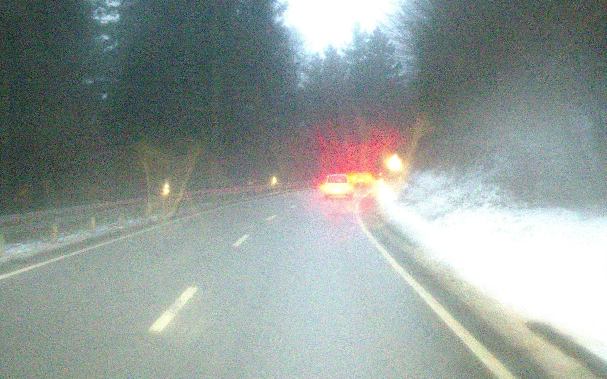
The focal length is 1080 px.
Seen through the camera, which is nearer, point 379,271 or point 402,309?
point 402,309

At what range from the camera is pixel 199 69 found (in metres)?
66.7

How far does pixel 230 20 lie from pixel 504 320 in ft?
176

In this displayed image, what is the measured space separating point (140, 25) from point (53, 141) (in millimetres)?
5463

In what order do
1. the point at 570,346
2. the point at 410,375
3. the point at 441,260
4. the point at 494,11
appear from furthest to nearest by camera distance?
1. the point at 494,11
2. the point at 441,260
3. the point at 570,346
4. the point at 410,375

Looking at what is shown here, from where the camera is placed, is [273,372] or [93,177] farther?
[93,177]

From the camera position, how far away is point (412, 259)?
778 inches

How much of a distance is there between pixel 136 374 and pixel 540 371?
10.5 ft

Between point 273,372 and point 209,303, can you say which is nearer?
point 273,372

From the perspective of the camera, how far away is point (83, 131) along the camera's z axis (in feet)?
141

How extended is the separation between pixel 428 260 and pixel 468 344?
9.57 m

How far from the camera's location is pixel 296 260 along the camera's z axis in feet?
62.9

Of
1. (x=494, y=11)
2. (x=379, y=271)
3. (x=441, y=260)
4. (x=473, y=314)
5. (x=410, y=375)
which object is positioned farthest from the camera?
(x=494, y=11)

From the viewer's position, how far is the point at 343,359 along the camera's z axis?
9046 mm

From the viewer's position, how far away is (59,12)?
40.3 meters

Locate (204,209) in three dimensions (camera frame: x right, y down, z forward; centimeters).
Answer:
(-346, 85, 3862)

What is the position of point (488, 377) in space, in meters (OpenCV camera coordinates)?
(1.43, 1.45, 8.26)

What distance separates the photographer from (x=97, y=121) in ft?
142

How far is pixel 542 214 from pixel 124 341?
1554 centimetres

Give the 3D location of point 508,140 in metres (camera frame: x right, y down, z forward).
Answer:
(7.33, -1.58, 38.41)

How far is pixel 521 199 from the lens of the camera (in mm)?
27652

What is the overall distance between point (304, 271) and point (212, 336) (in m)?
6.97

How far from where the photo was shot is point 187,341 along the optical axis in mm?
9882
